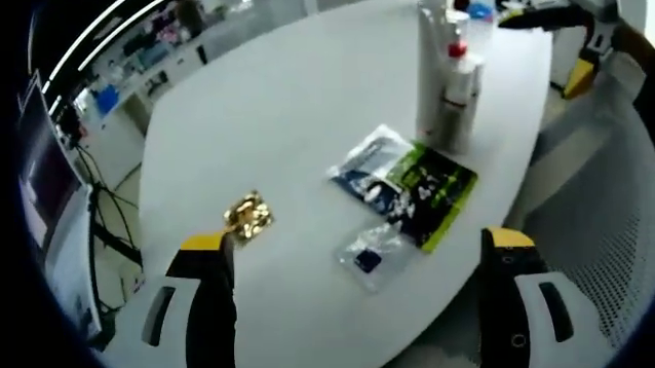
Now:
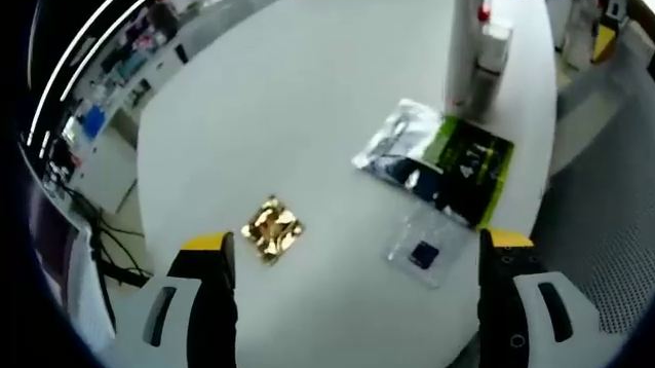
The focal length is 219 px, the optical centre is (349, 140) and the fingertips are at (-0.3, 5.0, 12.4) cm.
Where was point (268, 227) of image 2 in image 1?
[246, 215]
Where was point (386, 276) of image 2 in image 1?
[333, 275]
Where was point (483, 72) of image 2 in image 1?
[449, 104]
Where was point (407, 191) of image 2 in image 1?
[366, 204]
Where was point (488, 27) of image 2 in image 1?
[462, 62]
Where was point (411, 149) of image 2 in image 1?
[377, 168]
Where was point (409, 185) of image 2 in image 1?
[368, 199]
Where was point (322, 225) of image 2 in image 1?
[289, 222]
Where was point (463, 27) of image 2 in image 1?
[427, 62]
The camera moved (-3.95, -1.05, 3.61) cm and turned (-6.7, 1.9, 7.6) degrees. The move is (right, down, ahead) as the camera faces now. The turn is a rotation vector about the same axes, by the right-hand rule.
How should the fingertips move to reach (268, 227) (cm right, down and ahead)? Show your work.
Match in image 1: (246, 215)
Lens distortion: too large to triangulate
Depth by eye: about 21.9 cm
Right of the camera: about -9.0 cm
Down from the camera: about 9.7 cm
From the fingertips = (right, down, depth) - fingertips = (-9.0, 9.7, 21.9) - (-0.3, 5.0, 12.4) = (-8.7, 4.7, 9.5) cm
Between the fingers? no
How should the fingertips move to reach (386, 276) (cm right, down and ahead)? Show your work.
Match in image 1: (333, 275)
Lens distortion: too large to triangulate
Depth by eye: about 16.6 cm
Right of the camera: about 3.3 cm
Down from the camera: about 12.1 cm
From the fingertips = (right, down, depth) - fingertips = (3.3, 12.1, 16.6) - (-0.3, 5.0, 12.4) = (3.6, 7.1, 4.2) cm
Between the fingers? no
